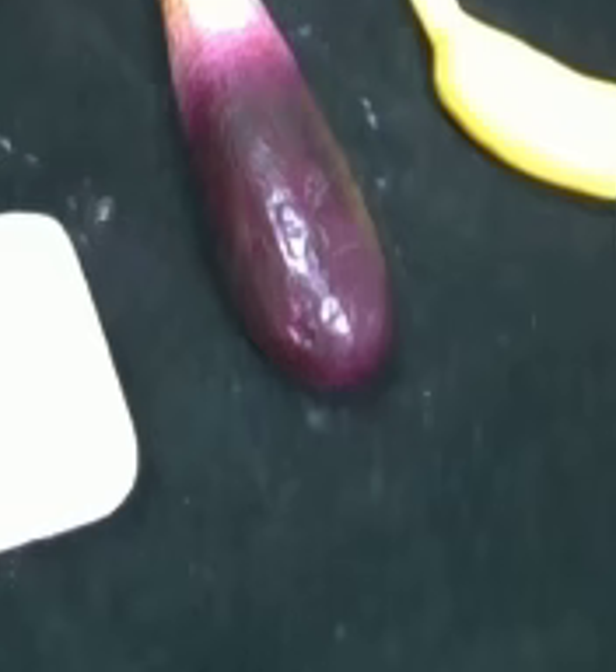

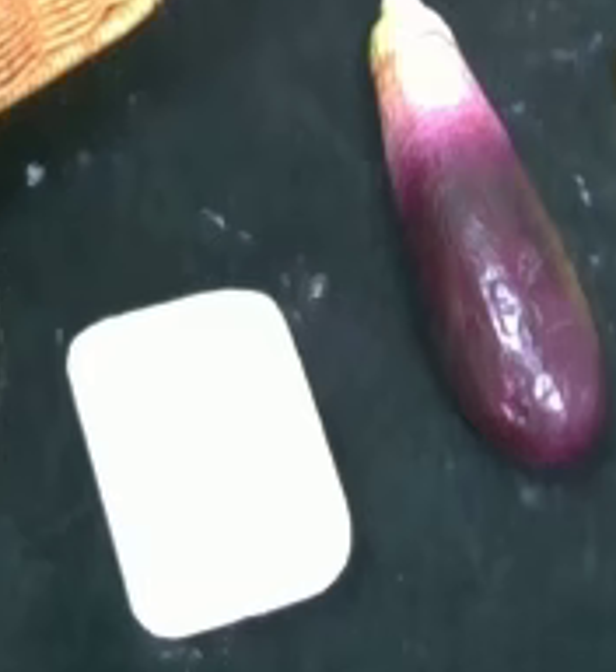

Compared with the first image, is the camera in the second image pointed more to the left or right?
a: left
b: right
a
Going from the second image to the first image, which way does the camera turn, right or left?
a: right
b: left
a
